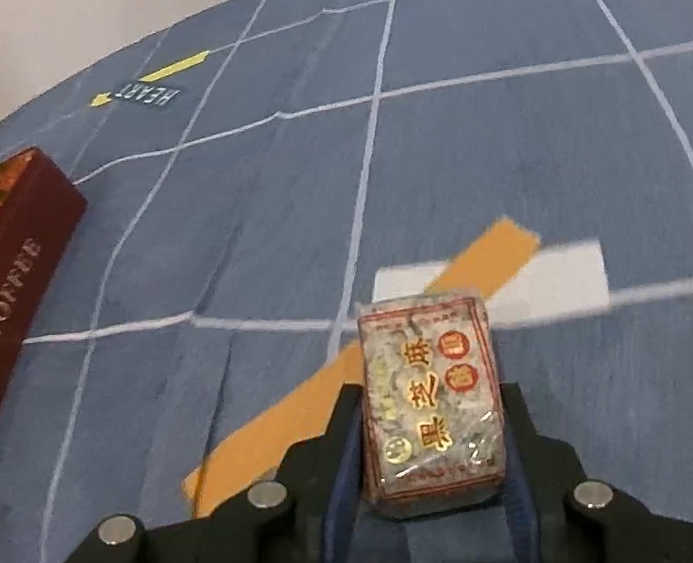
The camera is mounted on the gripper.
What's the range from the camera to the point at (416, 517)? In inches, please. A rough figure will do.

~5 inches

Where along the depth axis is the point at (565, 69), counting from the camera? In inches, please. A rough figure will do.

~8 inches

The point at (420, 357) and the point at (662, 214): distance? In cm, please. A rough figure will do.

~9 centimeters

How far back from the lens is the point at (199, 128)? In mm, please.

~283 millimeters

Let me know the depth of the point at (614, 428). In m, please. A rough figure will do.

~0.11 meters

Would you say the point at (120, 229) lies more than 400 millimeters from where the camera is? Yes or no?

no

